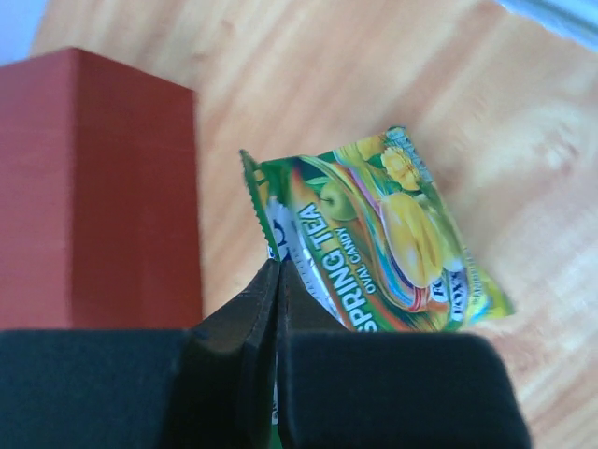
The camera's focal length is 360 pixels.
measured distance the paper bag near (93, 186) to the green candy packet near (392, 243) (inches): 8.1
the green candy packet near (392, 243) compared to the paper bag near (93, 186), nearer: green candy packet
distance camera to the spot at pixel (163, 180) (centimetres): 30.0
